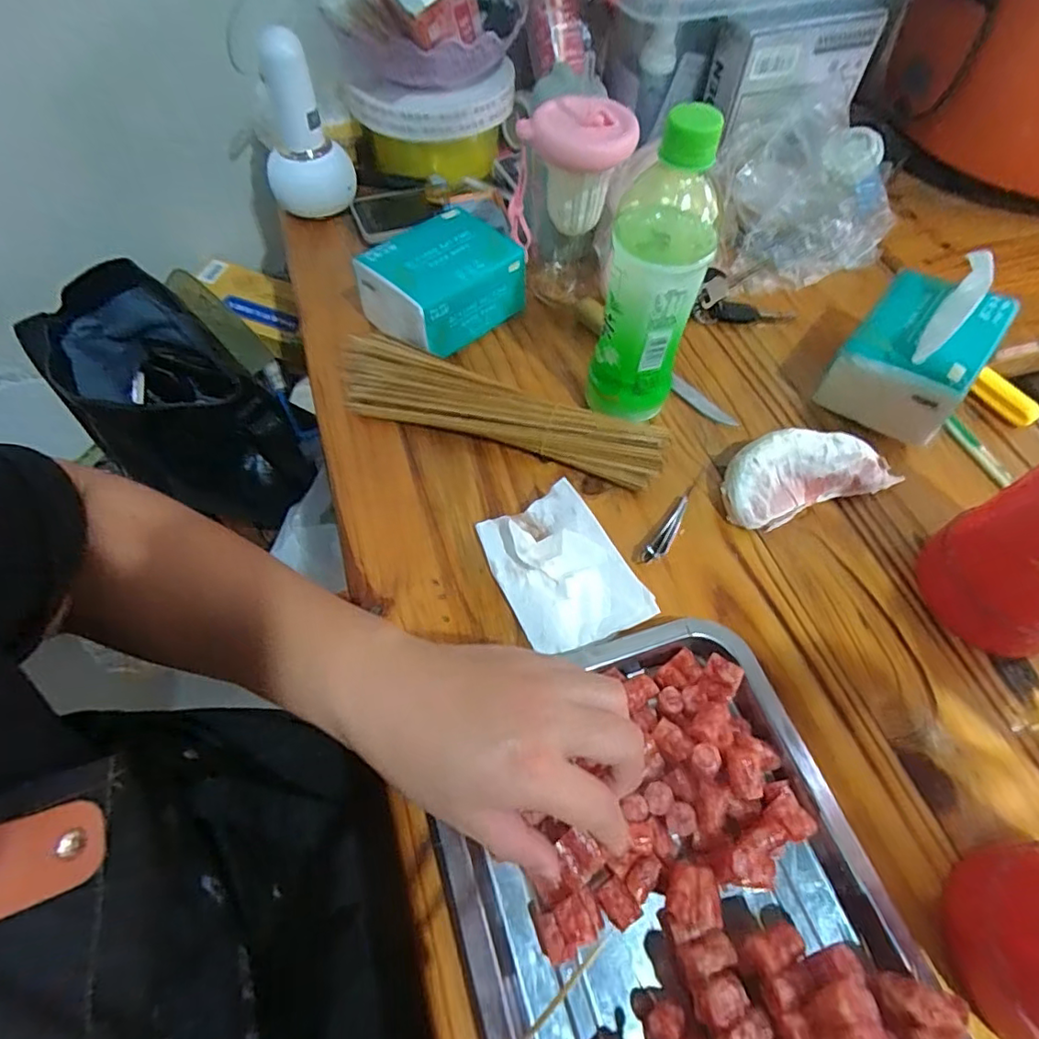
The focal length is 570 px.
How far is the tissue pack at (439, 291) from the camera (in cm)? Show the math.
Endpoints: (371, 324), (520, 244)
True size ≈ 15.0 cm
Size in the image = √((520 − 371)² + (324 − 244)²) = 169 px
Distance from the camera = focal length × true size / size in the image = 570 × 15.0 / 169 = 50.6 cm
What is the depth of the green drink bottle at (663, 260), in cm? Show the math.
Endpoints: (685, 103), (635, 422)
True size ≈ 22.2 cm
Size in the image = √((685 − 635)² + (422 − 103)²) = 323 px
Distance from the camera = focal length × true size / size in the image = 570 × 22.2 / 323 = 39.2 cm
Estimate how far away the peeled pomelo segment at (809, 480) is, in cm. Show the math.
Endpoints: (726, 516), (885, 460)
True size ≈ 12.6 cm
Size in the image = √((885 − 726)² + (516 − 460)²) = 169 px
Distance from the camera = focal length × true size / size in the image = 570 × 12.6 / 169 = 42.5 cm
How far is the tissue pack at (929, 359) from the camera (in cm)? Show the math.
Endpoints: (988, 250), (856, 424)
True size ≈ 17.4 cm
Size in the image = √((988 − 856)² + (424 − 250)²) = 218 px
Distance from the camera = focal length × true size / size in the image = 570 × 17.4 / 218 = 45.5 cm
